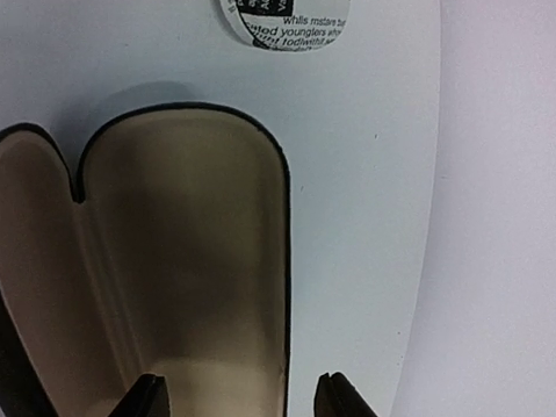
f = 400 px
How much distance separates the camera from the open black case @ [185, 259]?

0.118 m

When you look at this photo, can you tell me which of the two, the surface at [546, 6] or the surface at [439, 244], is positioned farther away from the camera that took it?

the surface at [439, 244]

In this picture, how far from the camera is the surface at [456, 221]?

0.480 m

Does the camera see the surface at [534, 313] at a greater distance than the surface at [150, 64]? Return a boolean.

true

